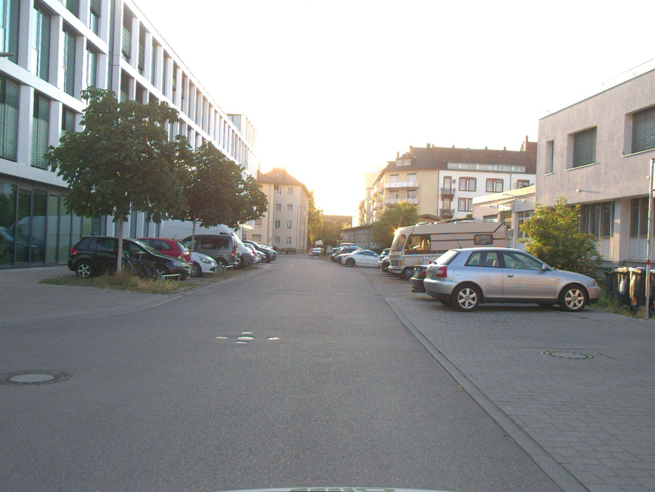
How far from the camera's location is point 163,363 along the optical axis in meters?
8.11

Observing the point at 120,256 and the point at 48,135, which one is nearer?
the point at 120,256

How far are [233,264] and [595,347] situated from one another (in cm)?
2410

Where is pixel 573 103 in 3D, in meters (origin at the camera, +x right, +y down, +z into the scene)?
(12.33, -6.82, 33.55)

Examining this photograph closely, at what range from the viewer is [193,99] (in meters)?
54.1

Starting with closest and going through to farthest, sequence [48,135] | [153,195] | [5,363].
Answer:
[5,363] → [153,195] → [48,135]

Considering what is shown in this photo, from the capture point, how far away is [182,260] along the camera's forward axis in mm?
22882

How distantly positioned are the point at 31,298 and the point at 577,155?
27.5 meters

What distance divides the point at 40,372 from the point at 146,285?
41.1ft

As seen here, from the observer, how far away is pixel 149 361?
826cm

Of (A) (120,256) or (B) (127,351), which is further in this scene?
(A) (120,256)

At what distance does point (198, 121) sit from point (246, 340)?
49.0 metres

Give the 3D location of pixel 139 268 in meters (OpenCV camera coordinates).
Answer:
(-6.04, 0.69, 21.12)

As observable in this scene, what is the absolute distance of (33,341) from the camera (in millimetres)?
9666

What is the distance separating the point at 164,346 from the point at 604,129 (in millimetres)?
26622

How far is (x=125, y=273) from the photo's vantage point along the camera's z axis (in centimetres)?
2026

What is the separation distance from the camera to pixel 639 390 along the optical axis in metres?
7.37

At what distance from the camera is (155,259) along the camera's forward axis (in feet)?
68.5

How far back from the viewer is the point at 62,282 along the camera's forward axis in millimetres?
19422

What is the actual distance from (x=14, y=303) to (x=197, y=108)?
145ft

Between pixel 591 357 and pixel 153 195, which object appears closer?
pixel 591 357

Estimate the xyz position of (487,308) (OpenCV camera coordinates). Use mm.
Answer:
(3778, 1395, 15732)

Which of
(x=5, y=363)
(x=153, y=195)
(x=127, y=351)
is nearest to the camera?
(x=5, y=363)
